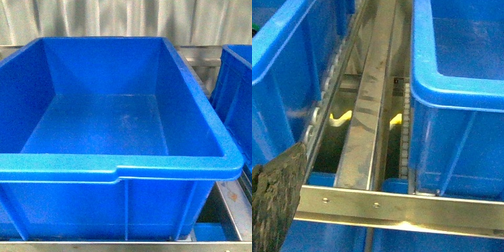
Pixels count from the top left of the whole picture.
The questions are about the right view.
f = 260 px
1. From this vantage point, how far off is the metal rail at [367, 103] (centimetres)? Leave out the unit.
37.3
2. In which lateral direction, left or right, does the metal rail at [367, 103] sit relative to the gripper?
left
